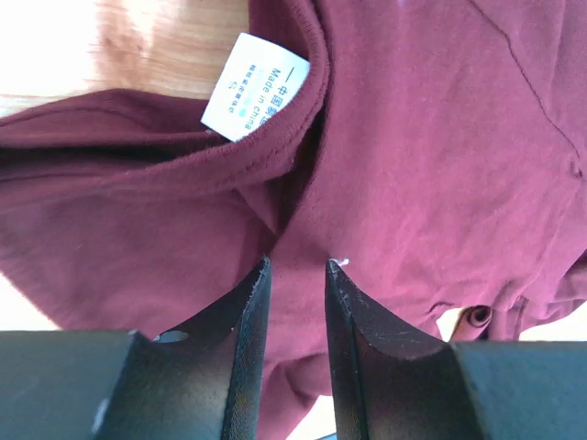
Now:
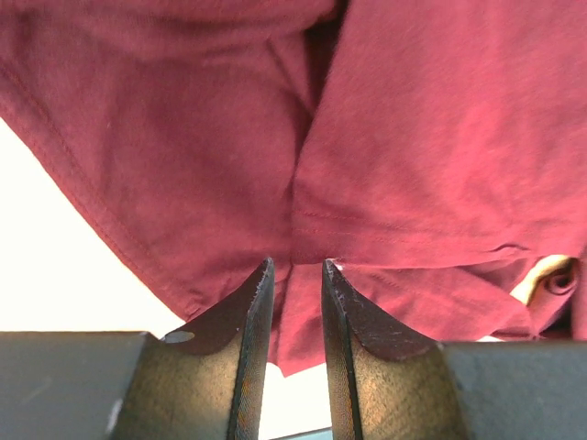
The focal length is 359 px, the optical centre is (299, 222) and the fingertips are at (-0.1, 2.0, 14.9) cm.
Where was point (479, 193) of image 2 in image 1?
[411, 272]
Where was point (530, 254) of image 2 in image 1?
[455, 308]
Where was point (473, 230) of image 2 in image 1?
[409, 300]
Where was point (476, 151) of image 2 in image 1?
[410, 241]
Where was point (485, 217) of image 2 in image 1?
[417, 289]
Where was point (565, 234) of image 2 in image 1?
[480, 290]
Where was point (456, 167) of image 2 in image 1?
[393, 261]
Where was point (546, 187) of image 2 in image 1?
[465, 259]
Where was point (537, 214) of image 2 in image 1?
[459, 277]
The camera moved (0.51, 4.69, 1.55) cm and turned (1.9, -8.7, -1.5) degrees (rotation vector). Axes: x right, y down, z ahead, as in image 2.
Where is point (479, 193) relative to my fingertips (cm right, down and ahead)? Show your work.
Match in image 1: (411, 272)
Lens distortion: small
Corrected for the turn = (411, 272) rotated by (-1.9, 8.7, 1.5) degrees = (473, 292)
Shift in y = 292 - 193 = 99 px
Pixels from centre = 292 - 222 = 70 px
Depth = (focal length * move down - pixels from centre * move ahead) / shift = (359 * 4.69 - 70 * 1.55) / 99 = (1683.71 - 108.5) / 99 = 1575.21 / 99 = 15.9 cm
Right of the camera = (x - centre x) * depth / focal length = (479 - 299) * 15.9 / 359 = 8.0 cm
Down from the camera = (y - centre y) * depth / focal length = (193 - 222) * 15.9 / 359 = -1.3 cm
Offset = (right, down, depth) - fingertips = (8.0, -1.3, 15.9) - (-0.1, 2.0, 14.9) = (8.1, -3.3, 1.0) cm
Between the fingers? no
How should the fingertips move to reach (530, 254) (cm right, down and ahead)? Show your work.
Match in image 1: (455, 308)
Lens distortion: small
Corrected for the turn = (455, 308) rotated by (-1.9, 8.7, 1.5) degrees = (524, 334)
Shift in y = 334 - 254 = 80 px
Pixels from centre = 334 - 222 = 112 px
Depth = (focal length * move down - pixels from centre * move ahead) / shift = (359 * 4.69 - 112 * 1.55) / 80 = (1683.71 - 173.6) / 80 = 1510.11 / 80 = 18.9 cm
Right of the camera = (x - centre x) * depth / focal length = (530 - 299) * 18.9 / 359 = 12.2 cm
Down from the camera = (y - centre y) * depth / focal length = (254 - 222) * 18.9 / 359 = 1.7 cm
Offset = (right, down, depth) - fingertips = (12.2, 1.7, 18.9) - (-0.1, 2.0, 14.9) = (12.3, -0.3, 4.0) cm
Between the fingers? no
